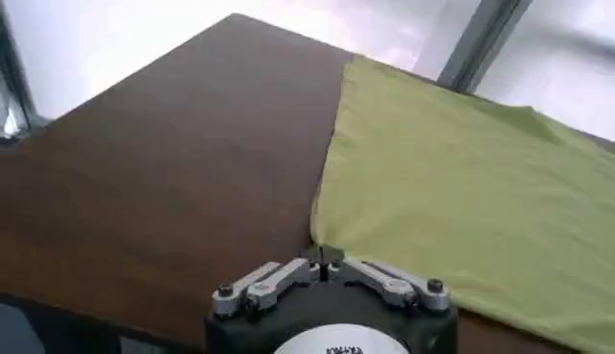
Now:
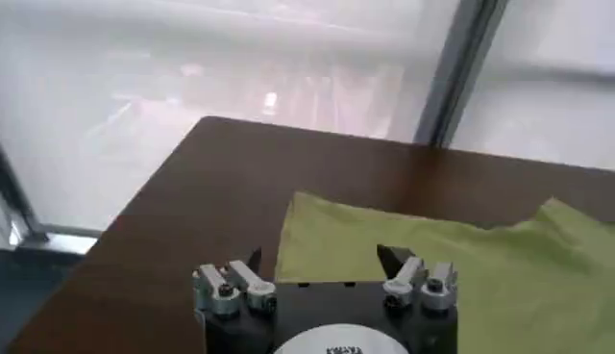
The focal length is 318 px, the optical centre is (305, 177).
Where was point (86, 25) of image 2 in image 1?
out of view
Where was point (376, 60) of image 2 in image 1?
out of view
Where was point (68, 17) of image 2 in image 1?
out of view
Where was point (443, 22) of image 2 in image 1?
out of view
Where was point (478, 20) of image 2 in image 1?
out of view
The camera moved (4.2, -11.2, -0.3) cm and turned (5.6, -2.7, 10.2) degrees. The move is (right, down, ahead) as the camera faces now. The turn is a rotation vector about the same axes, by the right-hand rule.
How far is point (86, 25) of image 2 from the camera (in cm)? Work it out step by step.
In image 1: out of view, so can't triangulate
Depth by eye ≈ 76.8 cm
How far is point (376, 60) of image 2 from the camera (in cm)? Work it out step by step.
In image 1: out of view, so can't triangulate
Depth by eye ≈ 74.8 cm
